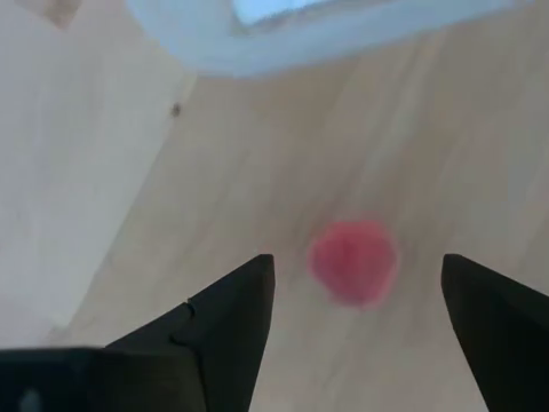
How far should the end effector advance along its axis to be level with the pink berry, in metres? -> roughly 0.029 m
